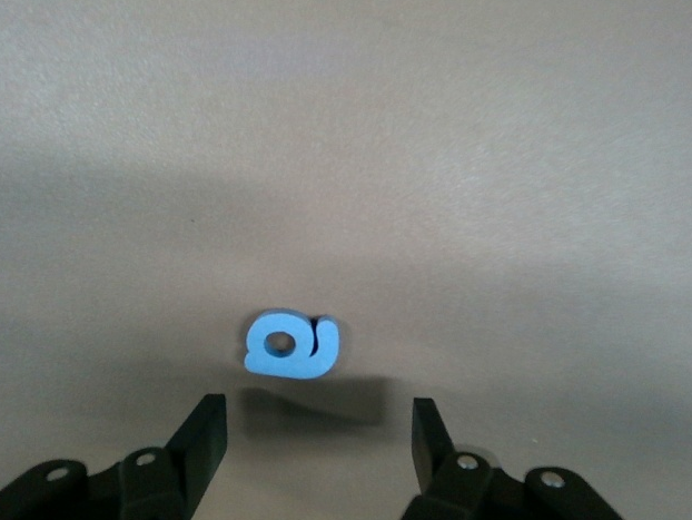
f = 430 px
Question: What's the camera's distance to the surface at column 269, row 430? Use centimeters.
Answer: About 16.5 centimeters from the camera.

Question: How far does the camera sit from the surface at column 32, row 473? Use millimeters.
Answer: It's roughly 101 millimeters from the lens.

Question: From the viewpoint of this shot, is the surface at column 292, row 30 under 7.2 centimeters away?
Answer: No

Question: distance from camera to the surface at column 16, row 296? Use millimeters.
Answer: About 152 millimeters from the camera.

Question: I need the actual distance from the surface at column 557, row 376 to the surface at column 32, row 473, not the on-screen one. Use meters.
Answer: roughly 0.174 meters

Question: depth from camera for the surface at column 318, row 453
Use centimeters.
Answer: It's 16.8 centimeters away.

